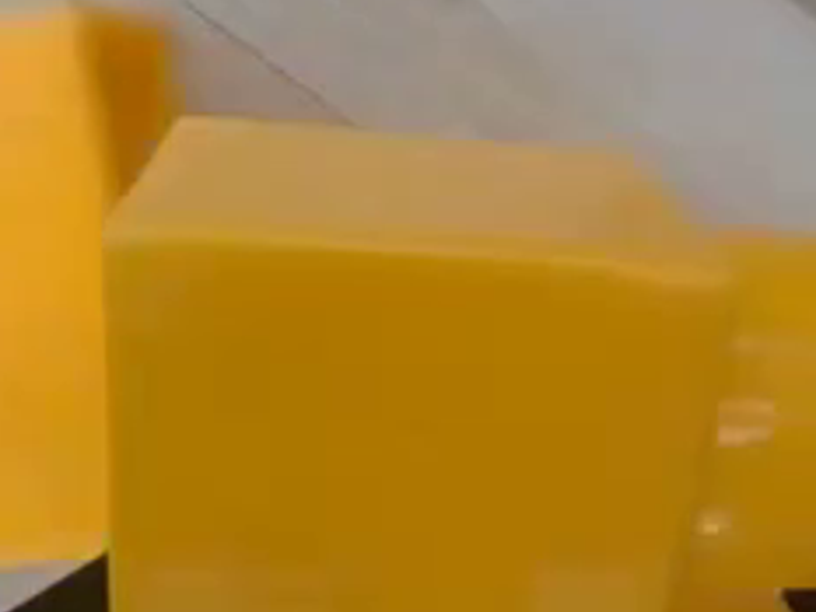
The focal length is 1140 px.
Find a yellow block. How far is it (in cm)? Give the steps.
Pixel: (425, 312)
Endpoints: (113, 552), (677, 573)
Size in pixels = sqrt((677 - 113)**2 + (573 - 552)**2) = 564 px
Actual size ~ 3.6 cm
Distance from the camera = focal length * actual size / size in pixels = 1140 * 3.6 / 564 = 7.3 cm
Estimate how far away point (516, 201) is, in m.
0.078
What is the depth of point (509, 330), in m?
0.068
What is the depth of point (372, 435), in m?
0.070
